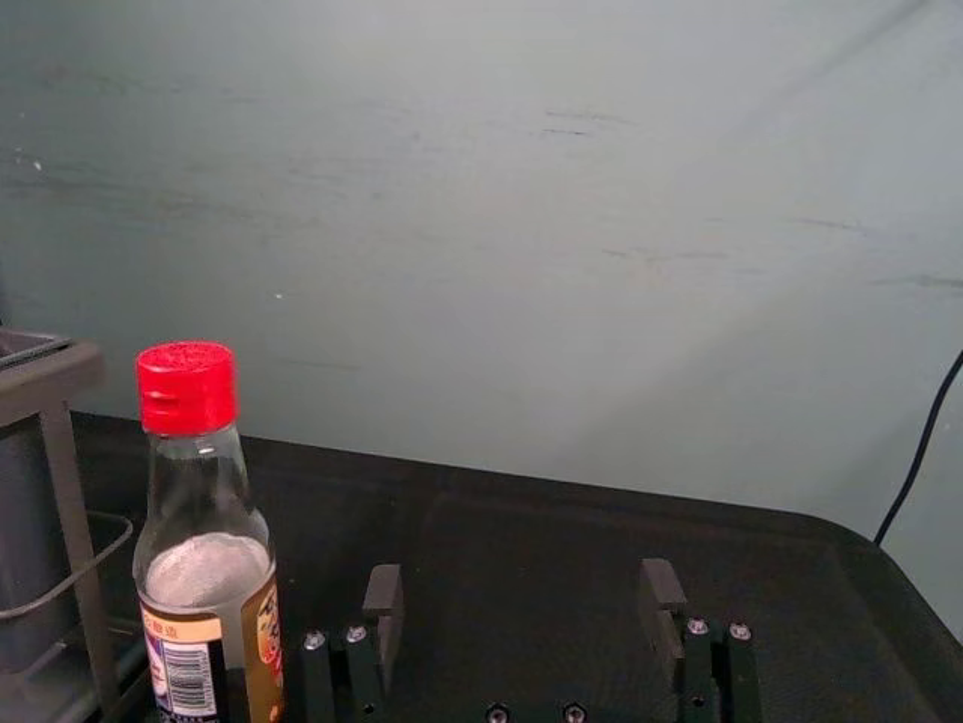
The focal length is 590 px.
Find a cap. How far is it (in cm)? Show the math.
Location: (185, 377)
Opposite edges: (183, 343), (187, 434)
Apparent span = √((187 - 183)² + (434 - 343)²) = 91 px
Physical span ≈ 3.1 cm
Depth = focal length × physical span / apparent span = 590 × 3.1 / 91 = 20.1 cm
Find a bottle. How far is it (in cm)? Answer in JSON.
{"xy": [205, 550], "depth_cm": 20.4}
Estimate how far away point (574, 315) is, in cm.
75.8
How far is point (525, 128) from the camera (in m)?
0.689
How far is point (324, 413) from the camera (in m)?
0.856
